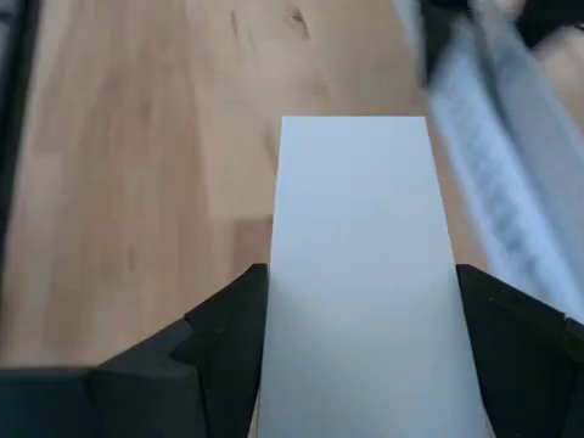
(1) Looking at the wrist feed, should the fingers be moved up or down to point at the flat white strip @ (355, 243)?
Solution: I'd say up.
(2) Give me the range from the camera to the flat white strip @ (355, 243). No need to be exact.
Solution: I'd estimate 10 cm.
